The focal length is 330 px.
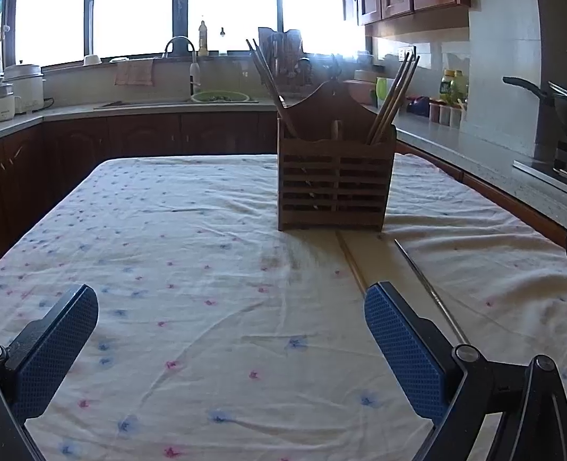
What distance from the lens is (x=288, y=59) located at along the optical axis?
1651mm

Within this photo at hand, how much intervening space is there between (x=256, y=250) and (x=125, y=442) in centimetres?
25.0

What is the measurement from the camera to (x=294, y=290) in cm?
30.7

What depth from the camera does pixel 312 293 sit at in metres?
0.303

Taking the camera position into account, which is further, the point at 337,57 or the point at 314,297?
the point at 337,57

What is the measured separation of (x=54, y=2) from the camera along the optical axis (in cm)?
145.2

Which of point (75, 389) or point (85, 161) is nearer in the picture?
point (75, 389)

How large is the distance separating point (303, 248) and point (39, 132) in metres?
1.512

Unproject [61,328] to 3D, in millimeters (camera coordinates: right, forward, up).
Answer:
(-61, 75, -30)

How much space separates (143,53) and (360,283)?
214.7 cm

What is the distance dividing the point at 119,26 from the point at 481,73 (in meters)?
2.126

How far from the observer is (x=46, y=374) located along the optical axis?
64mm

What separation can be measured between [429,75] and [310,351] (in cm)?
170.0

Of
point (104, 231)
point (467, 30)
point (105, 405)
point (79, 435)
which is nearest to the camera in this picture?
point (79, 435)

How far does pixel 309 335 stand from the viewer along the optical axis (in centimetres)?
25.4

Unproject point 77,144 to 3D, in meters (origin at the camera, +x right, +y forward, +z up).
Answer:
(-0.977, 1.307, 0.397)

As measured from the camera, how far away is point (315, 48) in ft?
6.502

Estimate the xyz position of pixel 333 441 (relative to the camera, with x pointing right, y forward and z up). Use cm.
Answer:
(3.6, 16.8, -12.8)

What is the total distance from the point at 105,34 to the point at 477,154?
2.243 metres

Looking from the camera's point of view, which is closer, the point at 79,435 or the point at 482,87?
the point at 79,435

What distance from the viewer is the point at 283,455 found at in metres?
0.158

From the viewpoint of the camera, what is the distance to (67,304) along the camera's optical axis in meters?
0.081

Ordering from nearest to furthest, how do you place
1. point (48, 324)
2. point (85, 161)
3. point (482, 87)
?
point (48, 324) < point (482, 87) < point (85, 161)
